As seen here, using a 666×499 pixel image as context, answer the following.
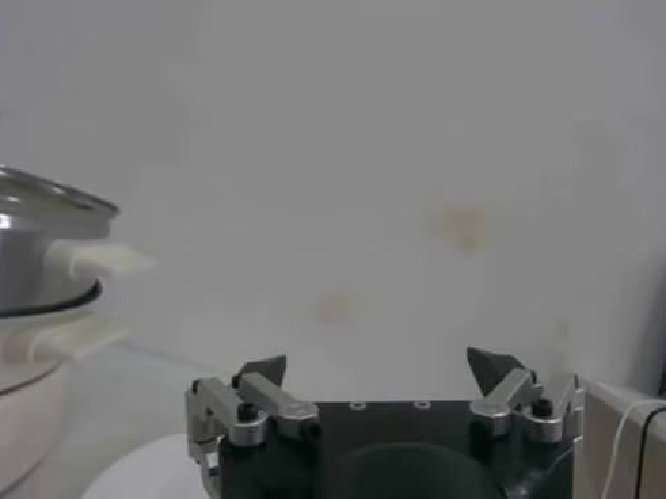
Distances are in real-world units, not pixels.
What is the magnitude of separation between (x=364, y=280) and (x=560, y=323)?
1.050ft

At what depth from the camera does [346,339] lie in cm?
67.5

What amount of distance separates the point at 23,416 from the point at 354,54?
0.581m

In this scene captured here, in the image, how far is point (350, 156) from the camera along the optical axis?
0.662 metres

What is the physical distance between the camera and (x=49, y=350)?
0.961 ft

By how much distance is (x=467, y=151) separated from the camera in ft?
2.170

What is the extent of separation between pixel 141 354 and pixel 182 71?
0.420 metres

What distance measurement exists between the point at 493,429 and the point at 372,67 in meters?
0.608

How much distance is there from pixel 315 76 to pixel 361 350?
41.4 cm

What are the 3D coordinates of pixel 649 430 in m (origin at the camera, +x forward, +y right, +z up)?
(0.494, 0.370, -0.212)

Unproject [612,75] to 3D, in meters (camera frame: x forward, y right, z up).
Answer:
(0.657, 0.427, 0.266)

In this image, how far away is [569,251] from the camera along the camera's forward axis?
2.209ft

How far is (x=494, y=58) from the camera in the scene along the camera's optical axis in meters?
0.655

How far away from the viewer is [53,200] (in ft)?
1.519

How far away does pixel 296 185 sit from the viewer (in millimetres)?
665

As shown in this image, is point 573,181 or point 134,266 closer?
point 134,266

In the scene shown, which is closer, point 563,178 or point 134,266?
point 134,266

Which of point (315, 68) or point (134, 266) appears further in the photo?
point (315, 68)

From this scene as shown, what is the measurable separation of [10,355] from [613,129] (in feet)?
2.553

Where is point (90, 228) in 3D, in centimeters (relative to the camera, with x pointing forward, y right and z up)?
(33.3, -17.6, 1.5)

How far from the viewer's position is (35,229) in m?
0.286
